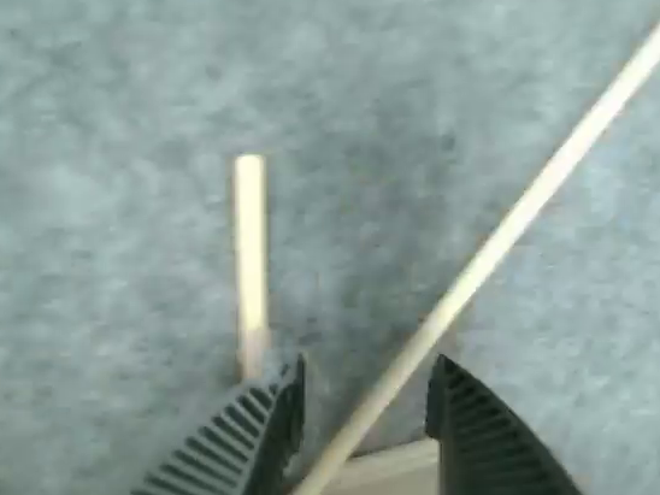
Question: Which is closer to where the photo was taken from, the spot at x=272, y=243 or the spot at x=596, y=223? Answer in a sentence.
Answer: I'd say the spot at x=272, y=243.

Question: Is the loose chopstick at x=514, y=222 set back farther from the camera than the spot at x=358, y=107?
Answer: yes

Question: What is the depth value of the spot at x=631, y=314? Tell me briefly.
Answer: Maybe 21.3 centimetres.

